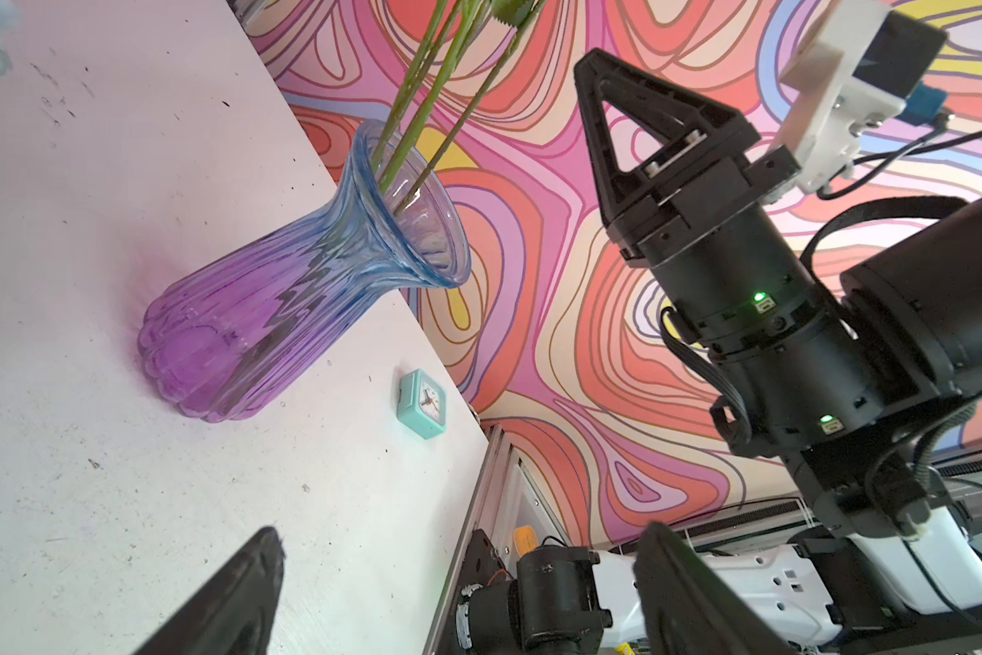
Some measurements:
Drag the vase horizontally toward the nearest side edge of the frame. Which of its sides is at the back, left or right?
right

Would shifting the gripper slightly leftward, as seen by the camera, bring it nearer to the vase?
yes

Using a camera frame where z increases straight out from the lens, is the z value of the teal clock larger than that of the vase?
yes

